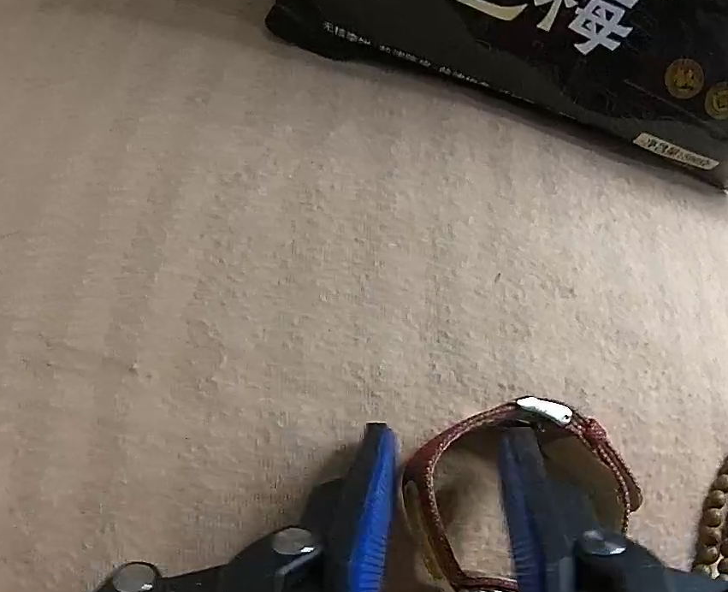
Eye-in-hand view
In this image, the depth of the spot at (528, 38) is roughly 16.3 centimetres.
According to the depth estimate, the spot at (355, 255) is 14.9 centimetres from the camera.
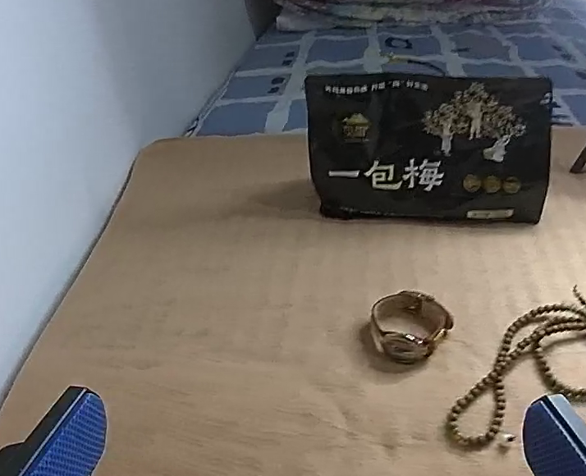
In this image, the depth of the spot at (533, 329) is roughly 36.9 centimetres.
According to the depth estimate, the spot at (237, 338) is 40.7 centimetres from the camera.
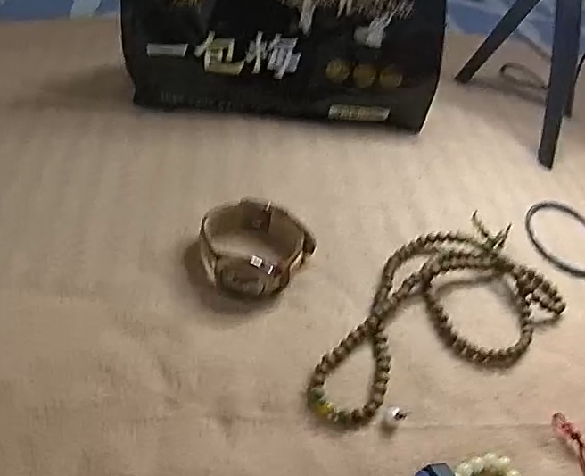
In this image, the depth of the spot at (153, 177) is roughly 35.5 centimetres.
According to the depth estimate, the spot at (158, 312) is 27.9 centimetres from the camera.
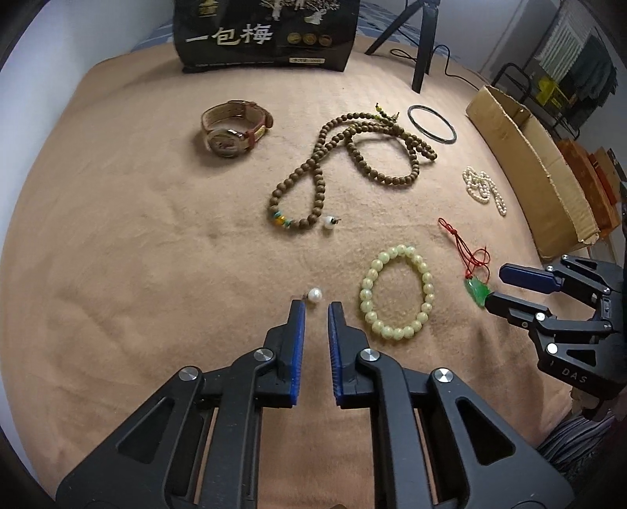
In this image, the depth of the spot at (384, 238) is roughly 16.9 centimetres.
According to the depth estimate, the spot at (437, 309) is 15.4 centimetres from the camera.
